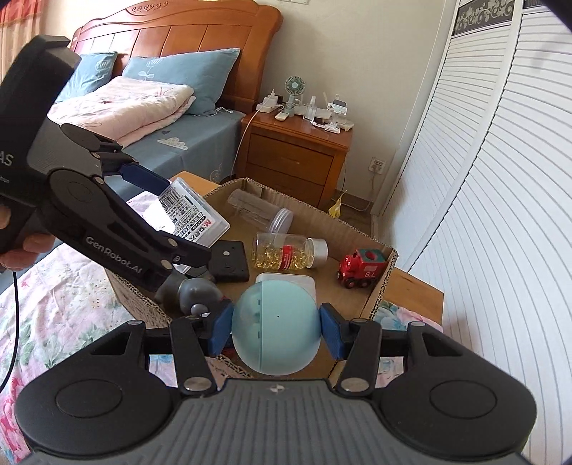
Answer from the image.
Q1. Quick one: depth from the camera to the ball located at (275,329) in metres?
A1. Roughly 0.116m.

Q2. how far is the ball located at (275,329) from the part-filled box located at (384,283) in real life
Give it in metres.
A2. Roughly 0.205m.

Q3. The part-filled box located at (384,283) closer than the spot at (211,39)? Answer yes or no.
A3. Yes.

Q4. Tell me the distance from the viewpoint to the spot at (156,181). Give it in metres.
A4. Roughly 0.232m.

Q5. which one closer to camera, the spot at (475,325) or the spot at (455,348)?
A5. The spot at (455,348).

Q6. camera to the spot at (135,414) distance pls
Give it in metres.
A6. Roughly 0.041m.

